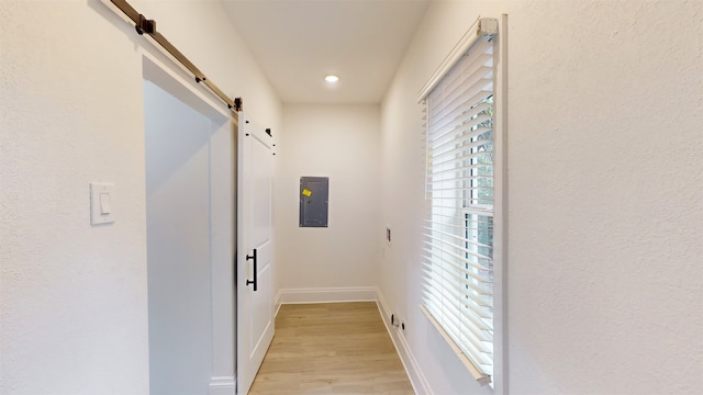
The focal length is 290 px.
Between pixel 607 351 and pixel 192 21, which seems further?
pixel 192 21

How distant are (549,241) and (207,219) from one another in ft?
6.13

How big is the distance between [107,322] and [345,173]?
3.02 metres

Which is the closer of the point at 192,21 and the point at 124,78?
the point at 124,78

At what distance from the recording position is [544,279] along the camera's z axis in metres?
0.80

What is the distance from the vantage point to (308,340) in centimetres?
277

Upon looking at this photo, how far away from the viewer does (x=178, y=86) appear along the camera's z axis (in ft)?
4.34

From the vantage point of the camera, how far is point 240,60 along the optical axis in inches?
82.4

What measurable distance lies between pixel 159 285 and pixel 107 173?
4.38 feet

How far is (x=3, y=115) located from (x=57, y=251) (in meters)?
0.33

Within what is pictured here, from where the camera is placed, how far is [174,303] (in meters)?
1.90

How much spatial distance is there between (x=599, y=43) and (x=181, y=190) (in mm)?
2120

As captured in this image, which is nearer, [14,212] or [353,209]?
[14,212]

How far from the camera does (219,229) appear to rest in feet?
6.21

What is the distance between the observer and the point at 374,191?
3.78 metres

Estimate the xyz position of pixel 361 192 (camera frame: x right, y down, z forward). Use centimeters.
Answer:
(14, -7, 376)

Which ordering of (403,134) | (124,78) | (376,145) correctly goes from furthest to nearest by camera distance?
1. (376,145)
2. (403,134)
3. (124,78)

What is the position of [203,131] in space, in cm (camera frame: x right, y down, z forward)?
(-98, -44, 190)

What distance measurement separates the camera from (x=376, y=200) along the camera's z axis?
3787 mm

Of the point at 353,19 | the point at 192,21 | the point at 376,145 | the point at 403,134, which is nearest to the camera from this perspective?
the point at 192,21

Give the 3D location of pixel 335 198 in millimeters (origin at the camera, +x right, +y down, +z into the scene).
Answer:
(-208, 7, 3732)

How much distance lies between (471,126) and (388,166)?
1.93 m

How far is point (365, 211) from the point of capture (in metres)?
3.77
